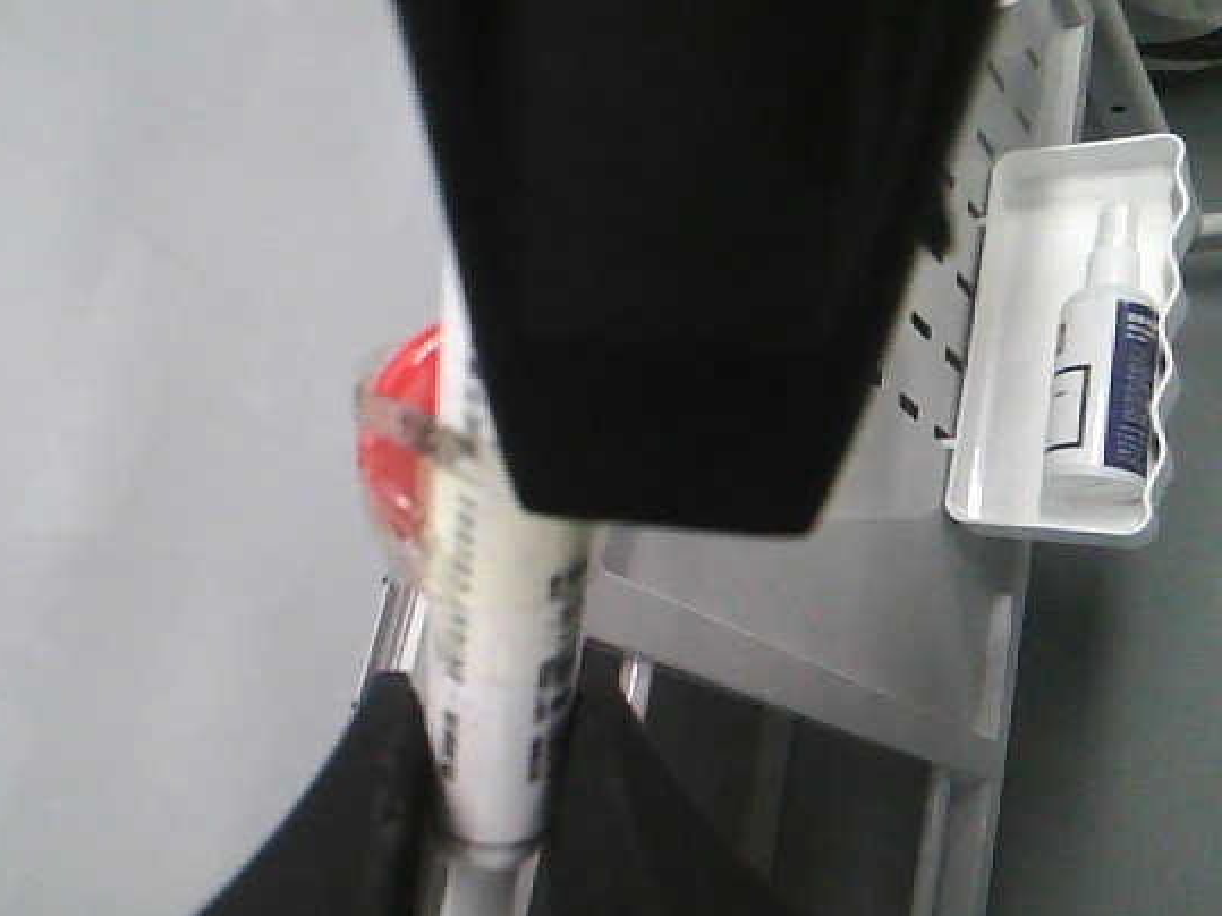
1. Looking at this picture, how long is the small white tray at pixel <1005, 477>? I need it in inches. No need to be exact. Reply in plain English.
Tip to tip, the small white tray at pixel <1005, 477> measures about 8 in.
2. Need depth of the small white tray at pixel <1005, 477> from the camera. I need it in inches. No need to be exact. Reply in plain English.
Measured from the camera, the small white tray at pixel <1005, 477> is 20 in away.
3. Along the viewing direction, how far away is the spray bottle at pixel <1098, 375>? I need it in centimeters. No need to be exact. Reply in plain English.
The distance between the lens and the spray bottle at pixel <1098, 375> is 49 cm.
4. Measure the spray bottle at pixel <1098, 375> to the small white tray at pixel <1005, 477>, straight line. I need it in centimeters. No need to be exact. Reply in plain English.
The straight-line distance between the spray bottle at pixel <1098, 375> and the small white tray at pixel <1005, 477> is 6 cm.
